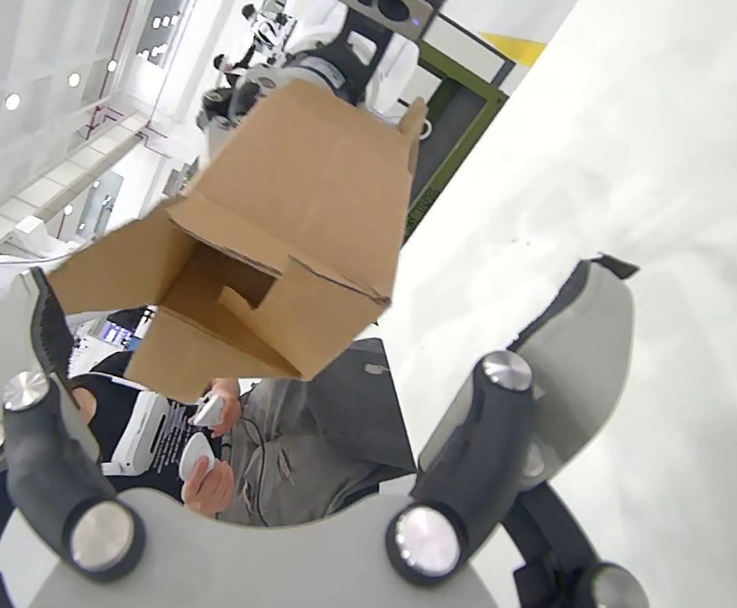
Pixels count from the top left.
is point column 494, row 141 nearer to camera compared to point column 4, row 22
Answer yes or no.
Yes.

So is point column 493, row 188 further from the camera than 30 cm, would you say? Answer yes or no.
Yes.

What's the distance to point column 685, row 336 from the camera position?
Approximately 32.8 cm.

